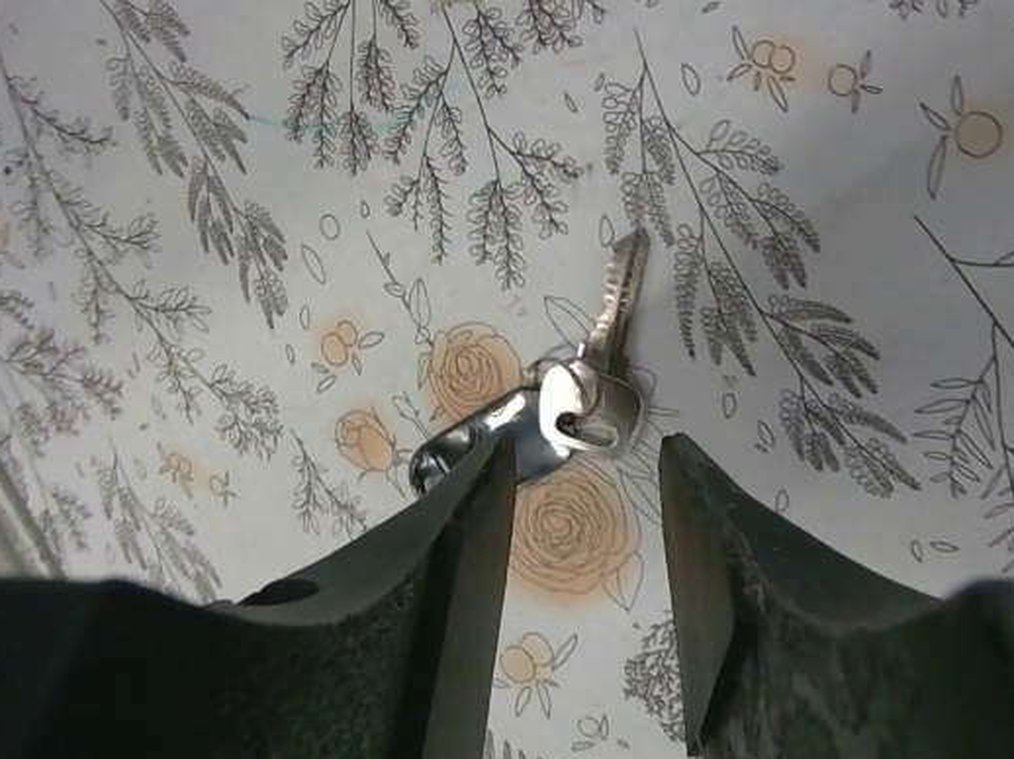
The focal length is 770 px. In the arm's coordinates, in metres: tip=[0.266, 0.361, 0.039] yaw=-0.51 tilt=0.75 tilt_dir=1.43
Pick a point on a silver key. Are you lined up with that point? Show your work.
Silver key: pixel (592, 411)
Going straight down, the gripper lands at: (632, 411)
Error right in the picture ≈ -0.009 m
Error up in the picture ≈ 0.000 m
Picture right, in the arm's axes = (cos(yaw), sin(yaw)) = (cos(-0.51), sin(-0.51)) = (0.873, -0.488)
Picture up, in the arm's axes = (-sin(yaw), cos(yaw)) = (0.488, 0.873)
Move = error right · picture right + error up · picture up = -0.009 · (0.873, -0.488) + 0.000 · (0.488, 0.873) = (-0.008, 0.004) m
Goal = tip + move = (0.266, 0.361) + (-0.008, 0.004) = (0.258, 0.365) m
Distance to move = √((-0.008)² + 0.004²) = 0.009 m
Lined up (within 0.02 m)? 0.009 < 0.02, so yes
